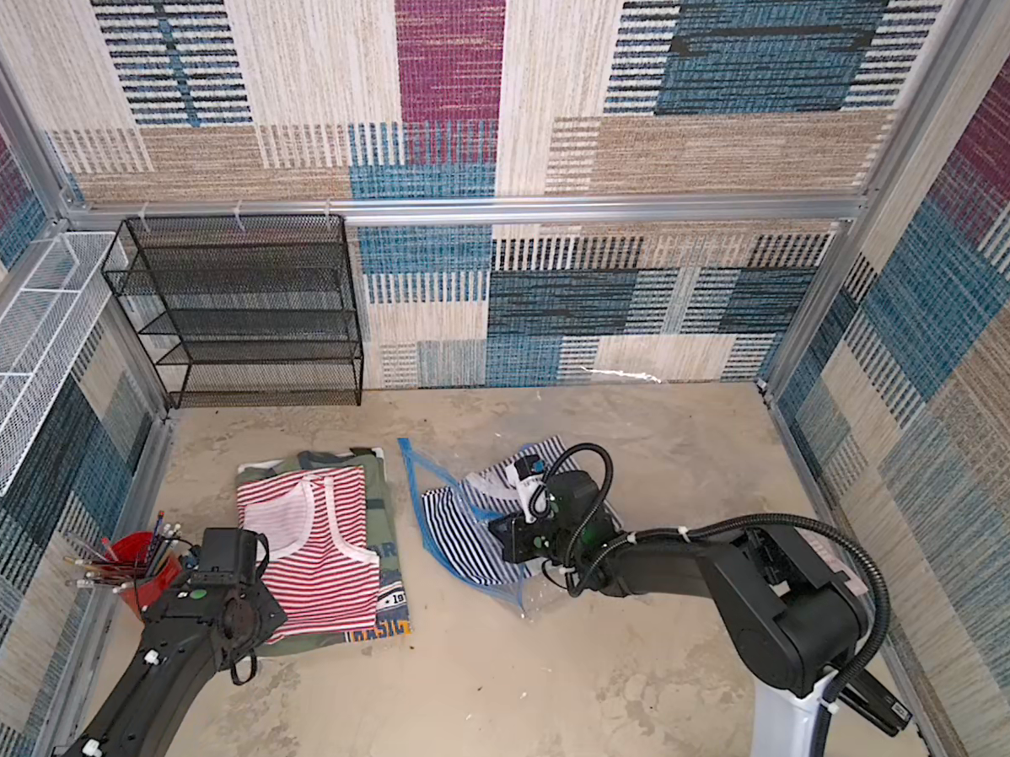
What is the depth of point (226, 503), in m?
1.077
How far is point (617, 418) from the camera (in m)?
1.188
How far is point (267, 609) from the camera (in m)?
0.787
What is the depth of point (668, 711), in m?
0.859
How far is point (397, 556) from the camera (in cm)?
99.3
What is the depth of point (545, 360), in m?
1.226
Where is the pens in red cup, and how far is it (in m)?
(108, 572), 0.871 m
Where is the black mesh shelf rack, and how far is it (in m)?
(226, 304), 1.111 m
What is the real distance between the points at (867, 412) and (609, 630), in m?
0.538
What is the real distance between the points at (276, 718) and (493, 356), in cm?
72.0
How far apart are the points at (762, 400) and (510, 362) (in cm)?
49.2
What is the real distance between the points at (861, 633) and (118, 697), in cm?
60.7
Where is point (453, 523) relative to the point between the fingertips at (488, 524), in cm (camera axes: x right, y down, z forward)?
-5.3, 0.2, 4.4
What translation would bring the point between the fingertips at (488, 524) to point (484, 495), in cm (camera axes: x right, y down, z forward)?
-0.2, -4.2, 6.9
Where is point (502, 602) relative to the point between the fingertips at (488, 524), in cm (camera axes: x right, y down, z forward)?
1.5, 10.6, -6.4
